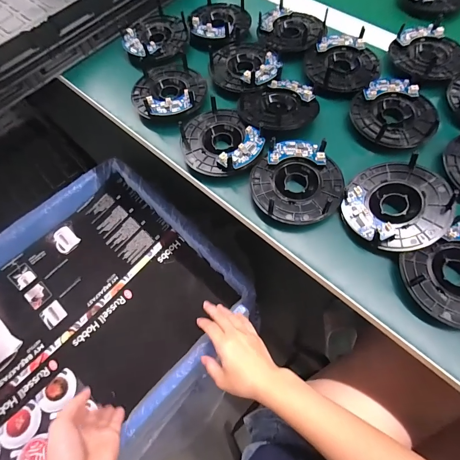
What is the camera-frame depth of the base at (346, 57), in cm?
40.3
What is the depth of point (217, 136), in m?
0.348
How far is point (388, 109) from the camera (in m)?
0.350
